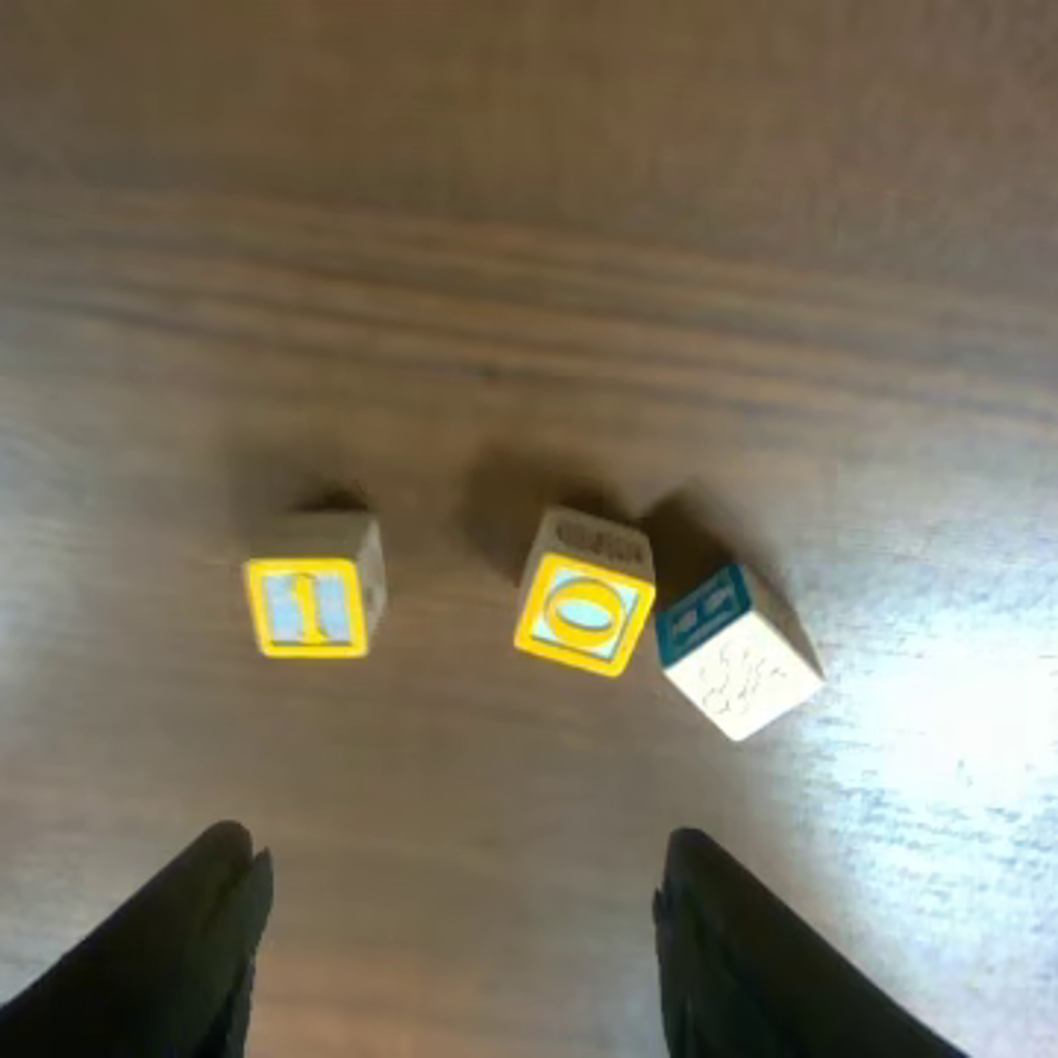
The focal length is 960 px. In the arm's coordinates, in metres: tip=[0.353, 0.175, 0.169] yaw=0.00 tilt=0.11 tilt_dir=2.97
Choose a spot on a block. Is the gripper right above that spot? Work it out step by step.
Block: at (589, 586)
Spot straight below the gripper: (530, 390)
Offset right in the image: about 0.018 m
Offset up in the image: about -0.040 m
Image right, in the arm's axes = (cos(yaw), sin(yaw)) = (cos(0.00), sin(0.00)) = (1.000, 0.000)
Image up, in the arm's axes = (-sin(yaw), cos(yaw)) = (0.000, 1.000)
Move = offset right * image right + offset up * image up = 0.018 * (1.000, 0.000) + (-0.040) * (0.000, 1.000) = (0.018, -0.040) m
Target = tip + move = (0.353, 0.175) + (0.018, -0.040) = (0.371, 0.135) m
Distance to move = sqrt(0.018^2 + (-0.040)^2) = 0.044 m
Lined up (within 0.02 m)? 0.044 >= 0.02, so no
